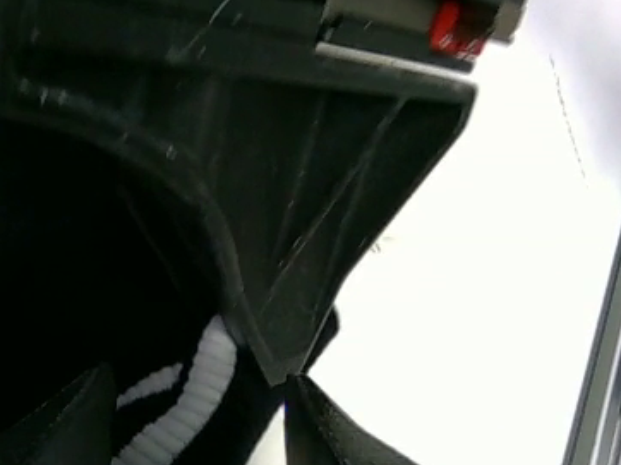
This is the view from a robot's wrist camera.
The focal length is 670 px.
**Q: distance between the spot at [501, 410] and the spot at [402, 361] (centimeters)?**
5.6 centimetres

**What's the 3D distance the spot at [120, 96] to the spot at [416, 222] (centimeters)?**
Roughly 19.3 centimetres.

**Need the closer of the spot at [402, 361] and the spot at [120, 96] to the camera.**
Closer: the spot at [120, 96]

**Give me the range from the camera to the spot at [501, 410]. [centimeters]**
Roughly 26.3 centimetres from the viewpoint.

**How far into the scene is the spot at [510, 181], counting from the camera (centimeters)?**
I'd estimate 31.4 centimetres.

